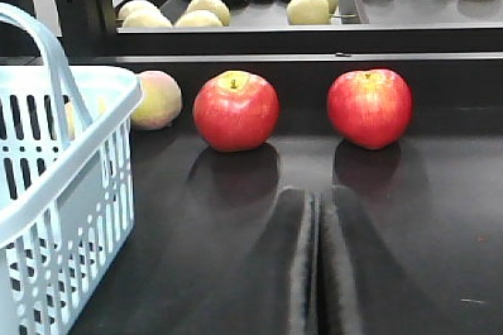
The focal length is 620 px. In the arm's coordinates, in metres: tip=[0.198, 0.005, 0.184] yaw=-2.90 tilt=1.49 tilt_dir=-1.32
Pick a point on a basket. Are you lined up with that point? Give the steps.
Basket: at (24, 201)
Spot straight below the gripper: below the picture
Gap right in the picture ≈ -0.169 m
Gap up in the picture ≈ 0.205 m
Picture right, in the arm's axes = (cos(yaw), sin(yaw)) = (cos(-2.90), sin(-2.90)) = (-0.971, -0.239)
Picture up, in the arm's axes = (-sin(yaw), cos(yaw)) = (0.239, -0.971)
Move = gap right · picture right + gap up · picture up = -0.169 · (-0.971, -0.239) + 0.205 · (0.239, -0.971) = (0.213, -0.159) m
New position = tip + move = (0.198, 0.005) + (0.213, -0.159) = (0.411, -0.154) m
Distance to move = √(0.213² + (-0.159)²) = 0.266 m
Lined up (within 0.02 m)? 0.266 ≥ 0.02, so no
